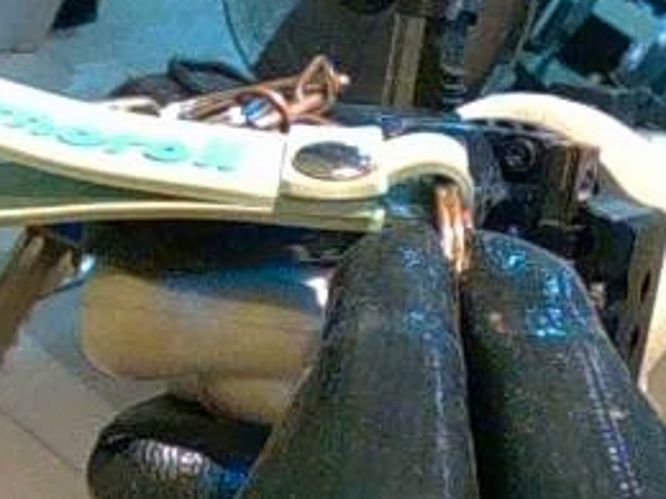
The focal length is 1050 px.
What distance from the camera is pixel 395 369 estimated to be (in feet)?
0.226

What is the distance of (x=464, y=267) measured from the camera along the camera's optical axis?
0.302 ft

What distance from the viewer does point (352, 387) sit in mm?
68

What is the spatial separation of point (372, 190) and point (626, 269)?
0.174ft

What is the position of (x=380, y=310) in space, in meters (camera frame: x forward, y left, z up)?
(0.076, -0.003, -0.005)

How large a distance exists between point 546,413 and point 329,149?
0.048 metres

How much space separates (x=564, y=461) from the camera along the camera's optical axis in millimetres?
64

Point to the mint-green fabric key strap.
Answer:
[6,136]

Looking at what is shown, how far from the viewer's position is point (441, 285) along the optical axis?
0.083 metres

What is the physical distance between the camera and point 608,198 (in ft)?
0.494

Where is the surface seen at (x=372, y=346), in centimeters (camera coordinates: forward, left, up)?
(7.1, -0.3, -0.7)

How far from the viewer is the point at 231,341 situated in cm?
11.1

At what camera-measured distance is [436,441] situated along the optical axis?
0.207 feet
